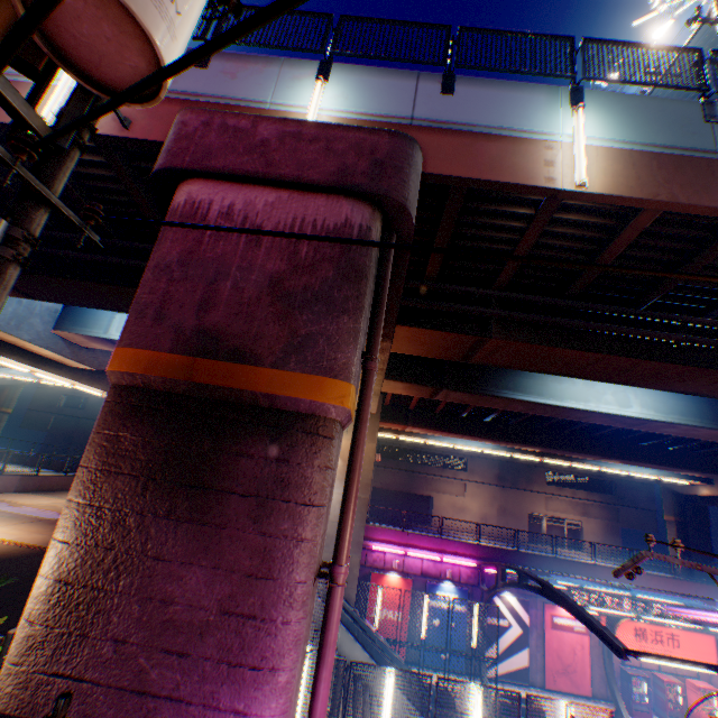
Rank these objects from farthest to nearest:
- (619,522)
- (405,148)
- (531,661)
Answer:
(619,522) > (531,661) > (405,148)

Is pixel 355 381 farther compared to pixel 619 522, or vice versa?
pixel 619 522

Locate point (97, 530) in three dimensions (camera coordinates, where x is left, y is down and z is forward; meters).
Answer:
(2.95, 1.93, 4.05)

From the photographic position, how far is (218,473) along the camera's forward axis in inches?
167

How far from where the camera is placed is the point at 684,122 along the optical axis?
6.82m

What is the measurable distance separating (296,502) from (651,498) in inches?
2179

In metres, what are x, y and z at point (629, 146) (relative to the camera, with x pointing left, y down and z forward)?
(-5.04, -3.95, 6.68)

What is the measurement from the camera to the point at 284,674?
12.1 ft

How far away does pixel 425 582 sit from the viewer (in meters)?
22.5

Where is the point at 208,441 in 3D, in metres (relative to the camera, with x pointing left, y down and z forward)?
(1.83, 1.00, 4.35)

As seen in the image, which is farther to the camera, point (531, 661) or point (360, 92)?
point (531, 661)

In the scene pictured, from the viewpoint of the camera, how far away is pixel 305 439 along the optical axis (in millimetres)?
4363

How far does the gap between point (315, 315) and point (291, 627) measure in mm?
3571

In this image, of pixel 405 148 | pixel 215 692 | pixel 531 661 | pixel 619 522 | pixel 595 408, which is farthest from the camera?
pixel 619 522

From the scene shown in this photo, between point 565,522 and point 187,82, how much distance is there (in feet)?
177

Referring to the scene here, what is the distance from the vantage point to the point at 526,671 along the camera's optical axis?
2105 cm

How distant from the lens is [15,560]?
10406 millimetres

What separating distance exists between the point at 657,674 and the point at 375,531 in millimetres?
17645

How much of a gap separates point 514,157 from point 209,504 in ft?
24.6

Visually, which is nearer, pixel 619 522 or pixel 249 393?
pixel 249 393

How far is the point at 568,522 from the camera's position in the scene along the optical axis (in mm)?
44531

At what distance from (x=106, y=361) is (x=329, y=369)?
18.7 m

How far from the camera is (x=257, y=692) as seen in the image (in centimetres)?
359
